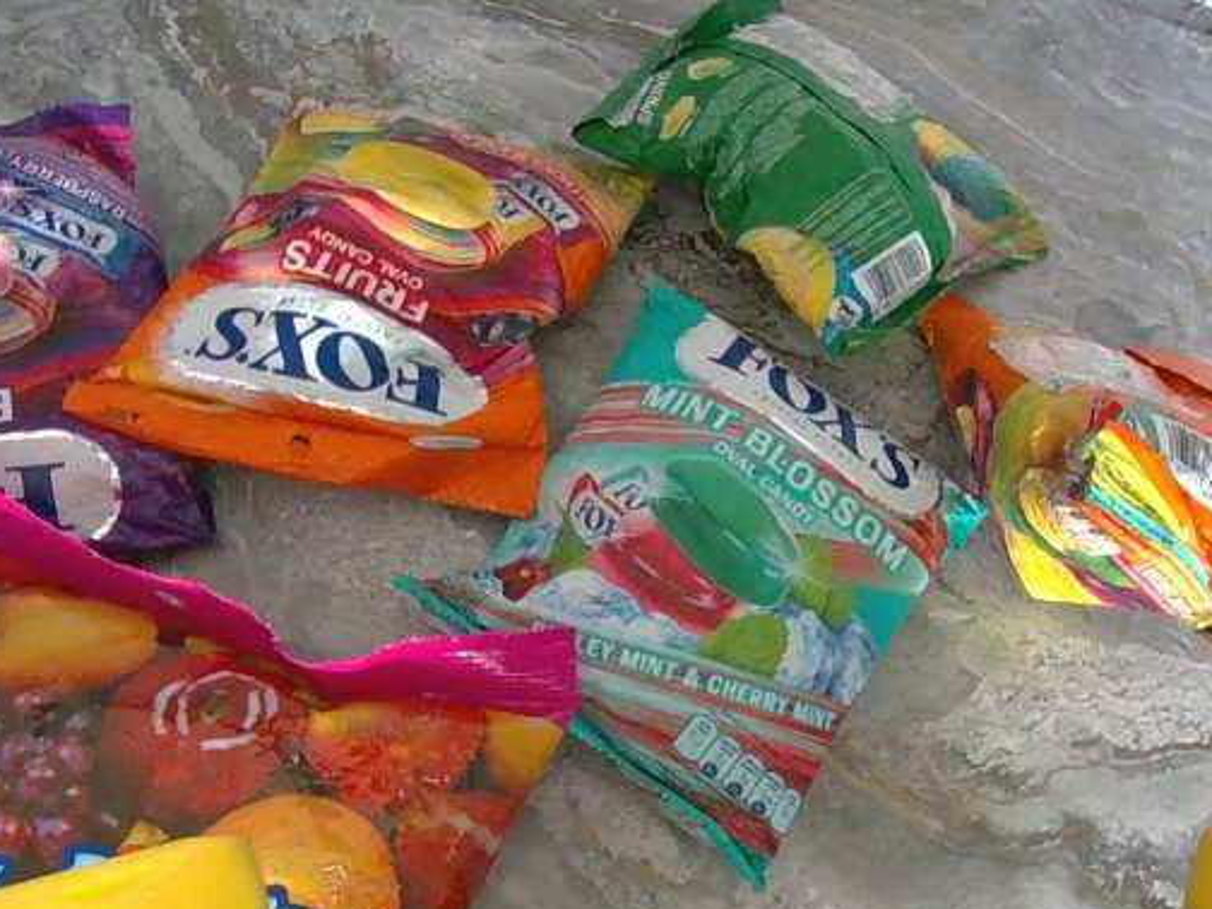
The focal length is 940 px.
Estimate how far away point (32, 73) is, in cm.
34.2
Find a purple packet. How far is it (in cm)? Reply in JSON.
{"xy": [56, 268], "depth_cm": 27.5}
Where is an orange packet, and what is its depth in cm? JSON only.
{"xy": [340, 340], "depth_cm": 27.5}
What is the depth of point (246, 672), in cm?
22.3
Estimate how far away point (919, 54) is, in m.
0.413
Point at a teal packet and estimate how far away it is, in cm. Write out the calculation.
Pixel: (734, 542)
Edge pixels: (580, 734), (851, 412)
Size in pixels = √((851 - 580)² + (734 - 412)²) = 421 px
Actual size ≈ 13.0 cm
Depth = focal length · actual size / size in pixels = 940 · 13.0 / 421 = 29.0 cm
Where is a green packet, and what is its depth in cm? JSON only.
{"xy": [857, 200], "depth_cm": 30.8}
